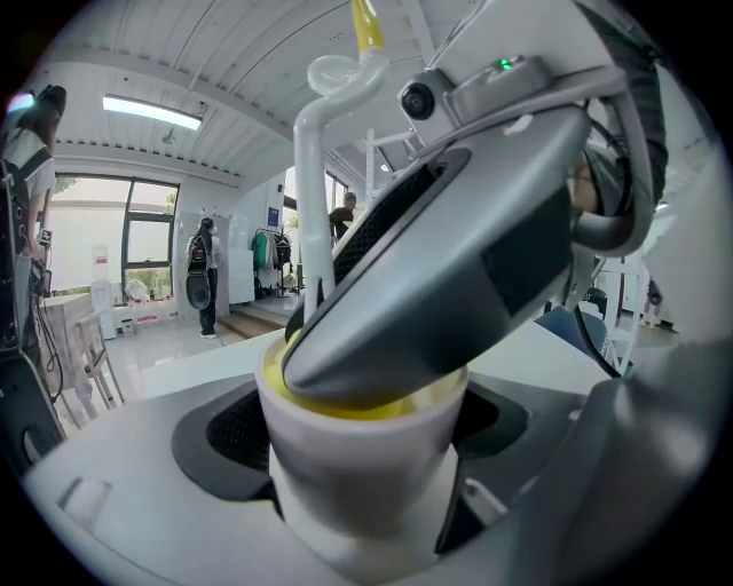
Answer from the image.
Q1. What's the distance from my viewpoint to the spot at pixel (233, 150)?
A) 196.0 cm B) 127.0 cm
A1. A)

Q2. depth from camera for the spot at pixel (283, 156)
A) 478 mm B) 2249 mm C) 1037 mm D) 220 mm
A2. B)

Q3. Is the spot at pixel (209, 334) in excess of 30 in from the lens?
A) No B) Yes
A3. B)

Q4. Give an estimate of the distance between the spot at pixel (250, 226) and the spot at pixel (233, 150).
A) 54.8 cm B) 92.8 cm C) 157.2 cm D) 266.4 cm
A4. C)

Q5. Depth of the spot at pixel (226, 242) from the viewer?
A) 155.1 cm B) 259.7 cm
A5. B)

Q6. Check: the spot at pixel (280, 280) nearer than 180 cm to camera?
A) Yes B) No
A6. B)

